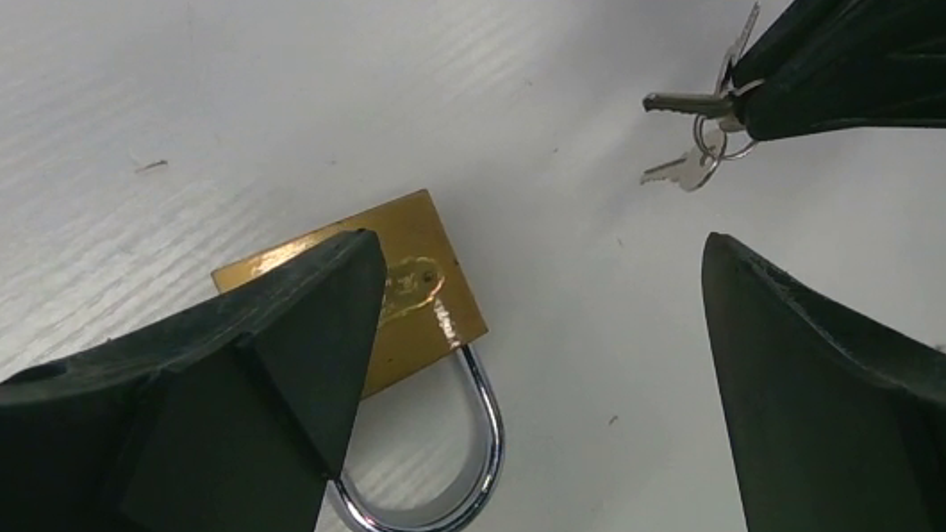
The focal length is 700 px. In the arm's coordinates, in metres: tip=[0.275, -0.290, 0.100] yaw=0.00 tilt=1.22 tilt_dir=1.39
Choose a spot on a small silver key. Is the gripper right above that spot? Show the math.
Small silver key: pixel (693, 168)
Spot straight below the gripper: (442, 279)
Gap right in the picture ≈ 0.054 m
Gap up in the picture ≈ 0.029 m
Picture right, in the arm's axes = (cos(yaw), sin(yaw)) = (cos(0.00), sin(0.00)) = (1.000, 0.000)
Picture up, in the arm's axes = (-sin(yaw), cos(yaw)) = (0.000, 1.000)
Move = gap right * picture right + gap up * picture up = 0.054 * (1.000, 0.000) + 0.029 * (0.000, 1.000) = (0.054, 0.029) m
Target = tip + move = (0.275, -0.290) + (0.054, 0.029) = (0.329, -0.261) m
Distance to move = sqrt(0.054^2 + 0.029^2) = 0.061 m
Lined up (within 0.02 m)? 0.061 >= 0.02, so no
